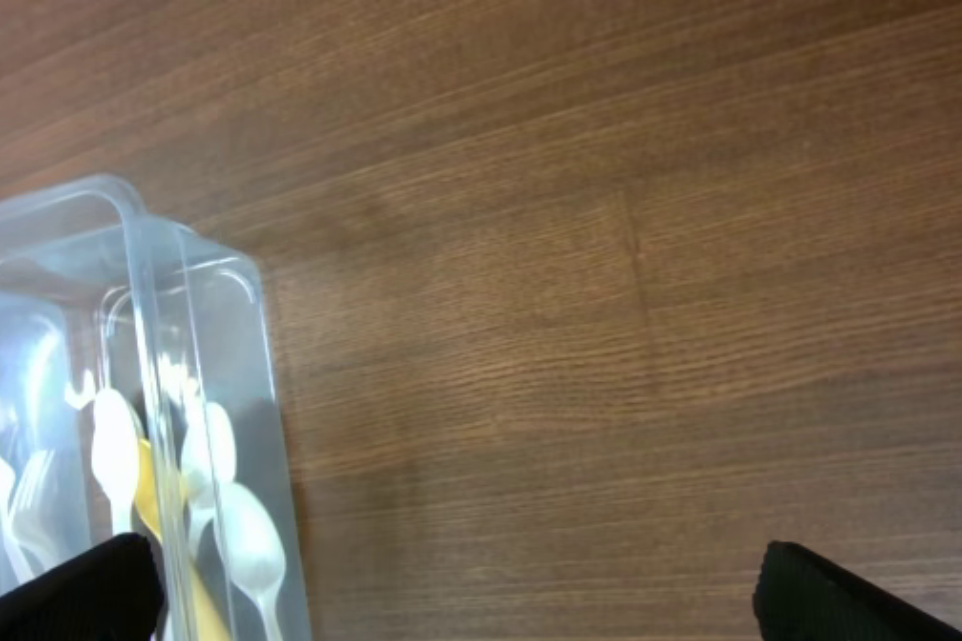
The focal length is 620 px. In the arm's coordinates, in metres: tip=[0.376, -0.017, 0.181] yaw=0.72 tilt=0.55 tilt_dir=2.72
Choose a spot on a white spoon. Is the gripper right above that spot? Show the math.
White spoon: at (247, 542)
Spot straight below the gripper: (564, 444)
Error right in the image ~ -0.155 m
Error up in the image ~ -0.052 m
Image right, in the arm's axes = (cos(yaw), sin(yaw)) = (cos(0.72), sin(0.72)) = (0.752, 0.659)
Image up, in the arm's axes = (-sin(yaw), cos(yaw)) = (-0.659, 0.752)
Move = error right * image right + error up * image up = -0.155 * (0.752, 0.659) + (-0.052) * (-0.659, 0.752) = (-0.082, -0.141) m
New position = tip + move = (0.376, -0.017) + (-0.082, -0.141) = (0.294, -0.158) m
Distance to move = sqrt((-0.082)**2 + (-0.141)**2) = 0.163 m
Lined up (within 0.02 m)? 0.163 >= 0.02, so no
